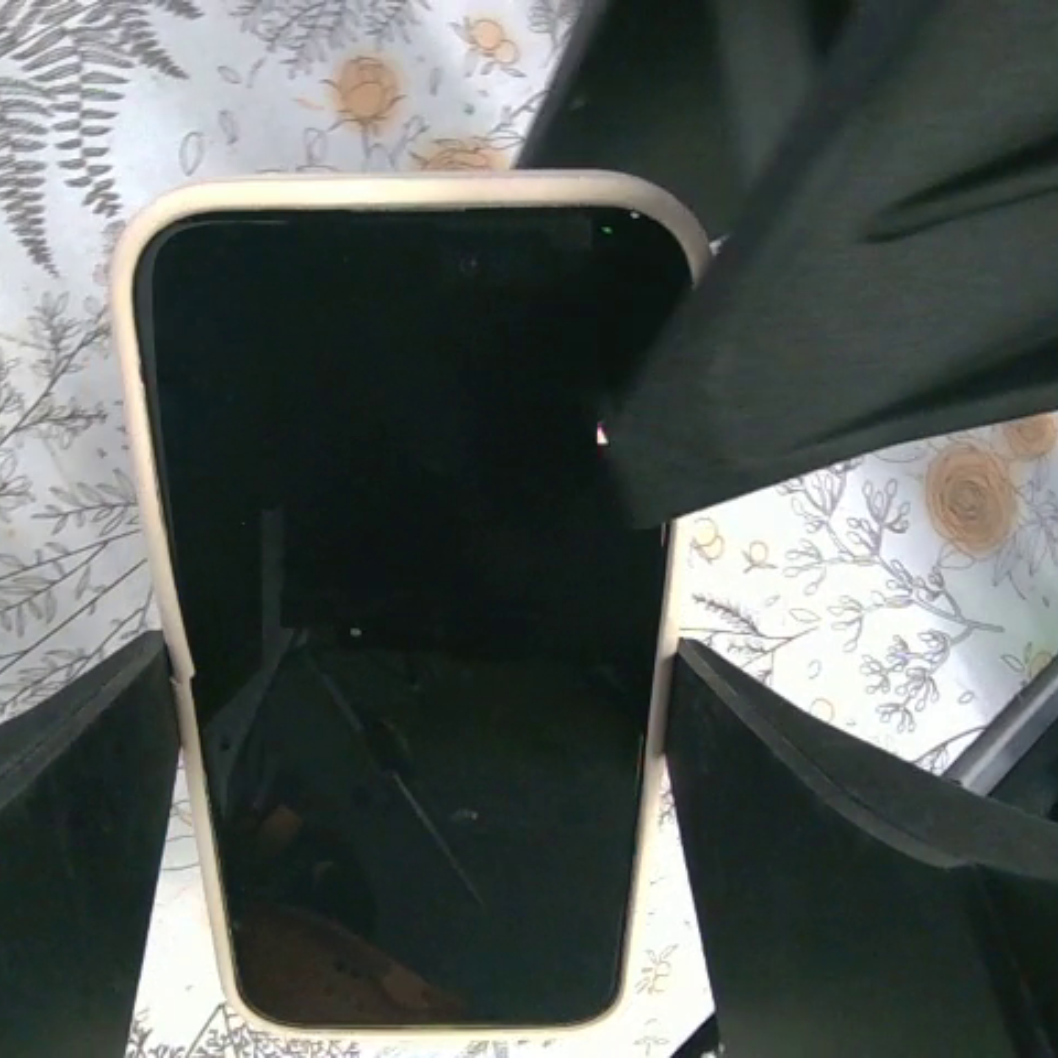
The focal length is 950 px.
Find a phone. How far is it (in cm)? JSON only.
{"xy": [408, 596], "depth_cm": 13.1}
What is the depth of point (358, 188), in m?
0.111
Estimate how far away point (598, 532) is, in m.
0.127
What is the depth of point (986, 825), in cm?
7.7
